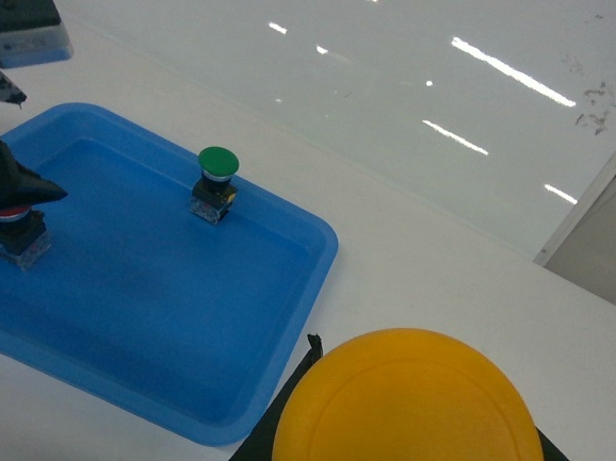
Question: If this image were a map with north pointing up, which of the yellow cap located at [406, 421] or the green button located at [220, 162] would lie further north?
Answer: the green button

Question: To slide the yellow cap located at [406, 421] horizontally in the image until it touches the green button located at [220, 162], which way does the yellow cap located at [406, 421] move, left or right?
Answer: left

Question: If a sheet slid horizontally across the camera's lens and covered the yellow cap located at [406, 421] before the green button located at [220, 162], which side did it come in from, right or left?
Answer: right

